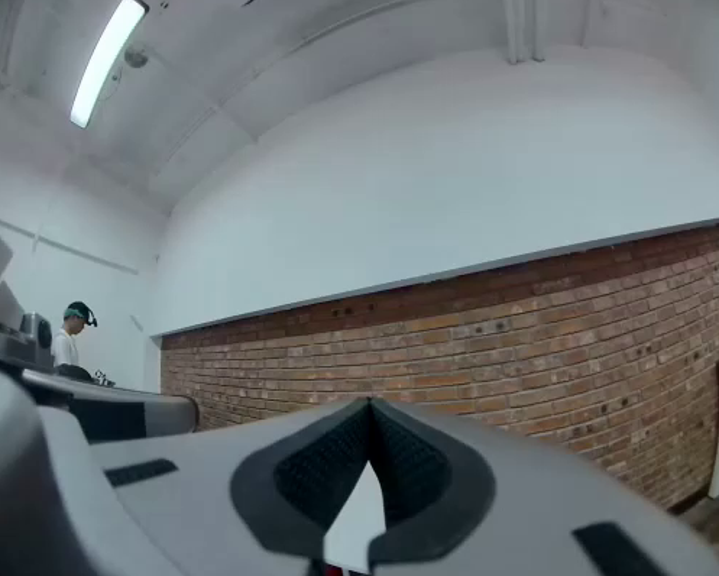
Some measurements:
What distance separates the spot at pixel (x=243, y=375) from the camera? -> 1.274 metres
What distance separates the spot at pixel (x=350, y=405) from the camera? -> 0.096 metres
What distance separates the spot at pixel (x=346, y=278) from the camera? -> 0.951 metres
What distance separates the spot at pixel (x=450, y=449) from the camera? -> 0.058 metres
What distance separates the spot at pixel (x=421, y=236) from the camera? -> 0.856 metres
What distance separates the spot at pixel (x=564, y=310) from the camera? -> 0.669 metres
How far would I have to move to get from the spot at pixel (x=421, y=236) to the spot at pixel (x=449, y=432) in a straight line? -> 0.858 metres
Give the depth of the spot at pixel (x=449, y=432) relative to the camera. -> 0.069 metres
